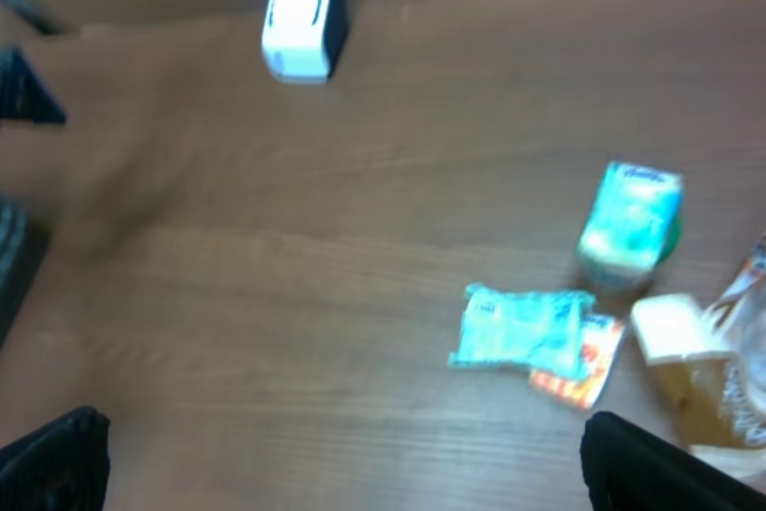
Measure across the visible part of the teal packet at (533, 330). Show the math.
Real size ~ 10.1 cm
Edge pixels: (461, 323), (581, 335)
Size in the image = sqrt((581 - 461)**2 + (335 - 323)**2) = 121 px
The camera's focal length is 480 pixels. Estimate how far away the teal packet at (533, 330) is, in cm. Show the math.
Distance from the camera = focal length * real size / size in the image = 480 * 10.1 / 121 = 40.1 cm
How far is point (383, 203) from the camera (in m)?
0.537
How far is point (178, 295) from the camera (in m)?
0.583
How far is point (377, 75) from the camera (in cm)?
60.8
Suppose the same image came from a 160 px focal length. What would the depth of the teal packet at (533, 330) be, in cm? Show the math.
Distance from the camera = focal length * real size / size in the image = 160 * 10.1 / 121 = 13.4 cm
